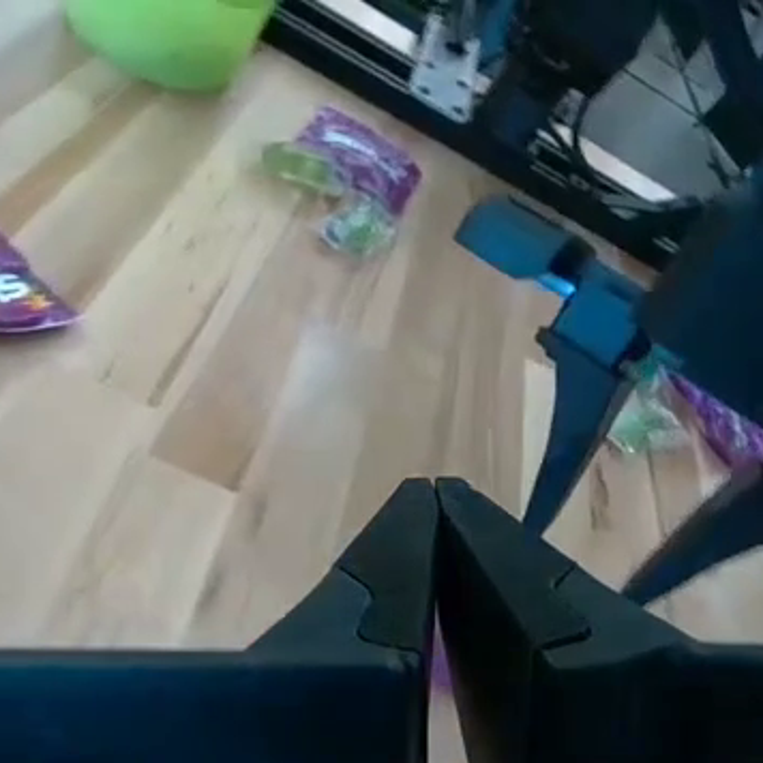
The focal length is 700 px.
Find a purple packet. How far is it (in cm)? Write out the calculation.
Location: (378, 168)
Edge pixels: (308, 123), (412, 192)
Apparent size = √((412 − 308)² + (192 − 123)²) = 125 px
Physical size ≈ 8.4 cm
Depth = focal length × physical size ÷ apparent size = 700 × 8.4 ÷ 125 = 47.0 cm
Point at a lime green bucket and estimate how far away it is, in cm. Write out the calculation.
Location: (178, 41)
Edge pixels: (88, 45), (253, 45)
Apparent size = 253 − 88 = 165 px
Physical size ≈ 9.7 cm
Depth = focal length × physical size ÷ apparent size = 700 × 9.7 ÷ 165 = 41.2 cm
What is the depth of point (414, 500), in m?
0.096
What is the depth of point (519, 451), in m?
0.369
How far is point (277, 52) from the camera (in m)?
0.517
